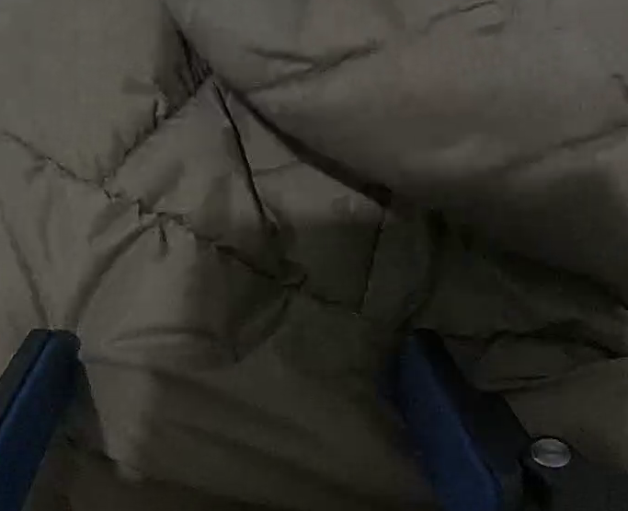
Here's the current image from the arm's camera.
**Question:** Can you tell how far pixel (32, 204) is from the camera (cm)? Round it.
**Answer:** Looks like 11 cm.

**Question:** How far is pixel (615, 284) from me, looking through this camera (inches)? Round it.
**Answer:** Somewhere near 4 in.

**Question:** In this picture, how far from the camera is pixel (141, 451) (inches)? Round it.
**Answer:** About 4 in.

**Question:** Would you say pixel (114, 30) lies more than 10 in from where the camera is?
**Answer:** no

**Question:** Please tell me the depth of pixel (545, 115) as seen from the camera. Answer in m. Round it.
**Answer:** Roughly 0.10 m from the viewpoint.

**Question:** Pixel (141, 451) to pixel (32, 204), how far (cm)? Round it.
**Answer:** Best guess: 6 cm.

